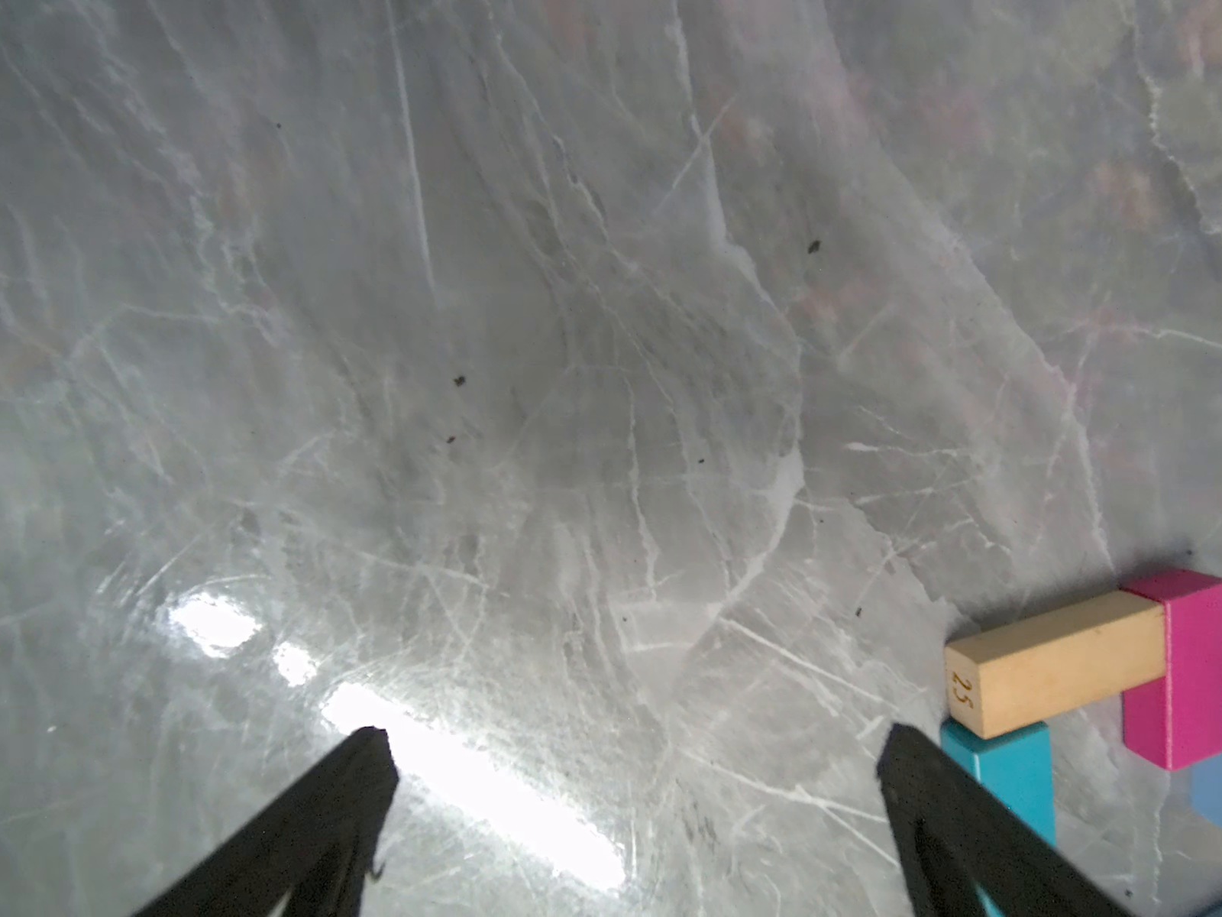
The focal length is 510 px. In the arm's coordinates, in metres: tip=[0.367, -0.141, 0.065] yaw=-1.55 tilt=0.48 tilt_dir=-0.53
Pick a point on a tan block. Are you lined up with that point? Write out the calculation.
Tan block: pixel (1069, 657)
Where the gripper would land: (604, 638)
Offset right in the image ≈ 0.150 m
Offset up in the image ≈ -0.015 m
Image right, in the arm's axes = (cos(yaw), sin(yaw)) = (cos(-1.55), sin(-1.55)) = (0.021, -1.000)
Image up, in the arm's axes = (-sin(yaw), cos(yaw)) = (1.000, 0.021)
Move = offset right × image right + offset up × image up = 0.150 × (0.021, -1.000) + (-0.015) × (1.000, 0.021) = (-0.012, -0.150) m
New position = tip + move = (0.367, -0.141) + (-0.012, -0.150) = (0.355, -0.291) m
Length of the move = √((-0.012)² + (-0.150)²) = 0.150 m
Lined up (within 0.02 m)? 0.150 ≥ 0.02, so no
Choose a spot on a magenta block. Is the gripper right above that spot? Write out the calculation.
Magenta block: pixel (1176, 711)
Where the gripper would land: (604, 638)
Offset right in the image ≈ 0.197 m
Offset up in the image ≈ -0.038 m
Image right, in the arm's axes = (cos(yaw), sin(yaw)) = (cos(-1.55), sin(-1.55)) = (0.021, -1.000)
Image up, in the arm's axes = (-sin(yaw), cos(yaw)) = (1.000, 0.021)
Move = offset right × image right + offset up × image up = 0.197 × (0.021, -1.000) + (-0.038) × (1.000, 0.021) = (-0.034, -0.198) m
New position = tip + move = (0.367, -0.141) + (-0.034, -0.198) = (0.333, -0.339) m
Length of the move = √((-0.034)² + (-0.198)²) = 0.201 m
Lined up (within 0.02 m)? 0.201 ≥ 0.02, so no
